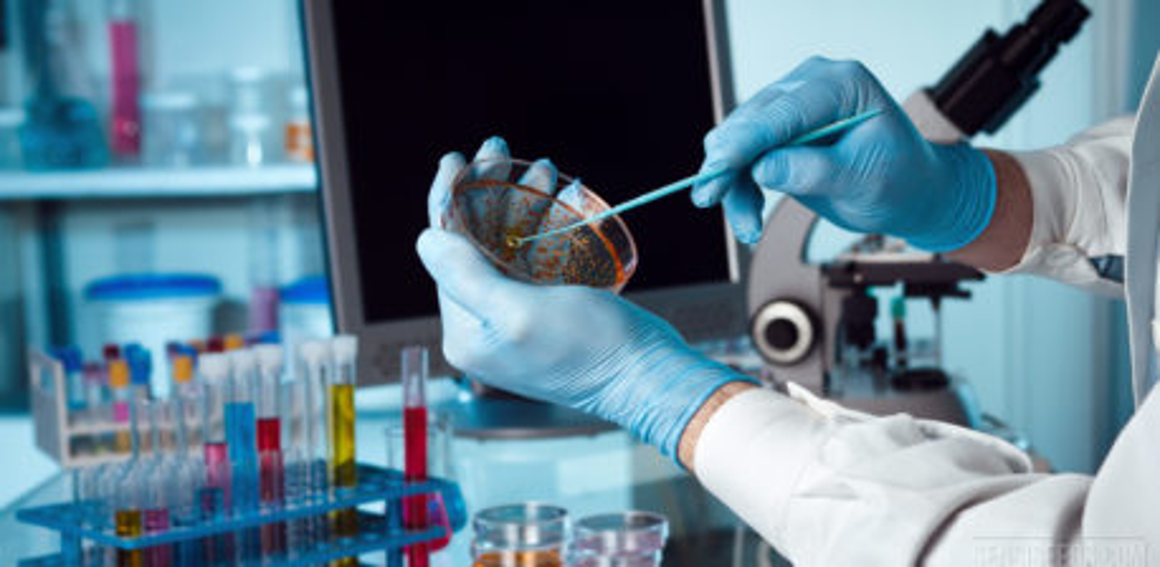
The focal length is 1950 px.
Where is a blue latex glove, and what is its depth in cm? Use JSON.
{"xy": [563, 337], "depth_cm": 91.7}
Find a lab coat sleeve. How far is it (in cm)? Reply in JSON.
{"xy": [1080, 208], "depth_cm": 117.4}
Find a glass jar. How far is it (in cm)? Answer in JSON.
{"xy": [252, 117], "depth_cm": 198.3}
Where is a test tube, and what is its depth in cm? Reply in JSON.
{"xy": [343, 429], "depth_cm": 108.7}
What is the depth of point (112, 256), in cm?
212.2
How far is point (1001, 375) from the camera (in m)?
2.048
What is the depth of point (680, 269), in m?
1.450
